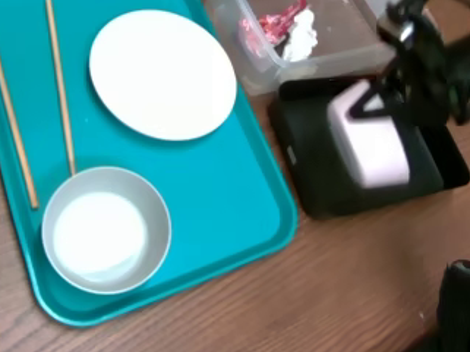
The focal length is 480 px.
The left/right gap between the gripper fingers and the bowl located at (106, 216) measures 110 mm to the left.
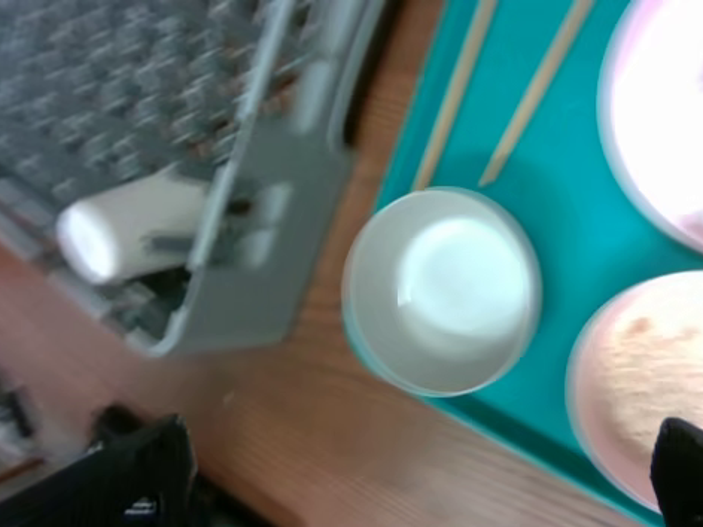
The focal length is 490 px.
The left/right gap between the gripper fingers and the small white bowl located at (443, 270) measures 14 mm to the right.
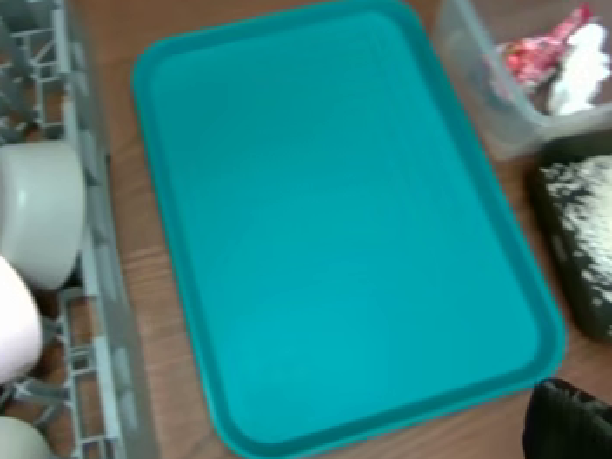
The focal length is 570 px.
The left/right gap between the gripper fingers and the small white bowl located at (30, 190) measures 157 mm to the left.
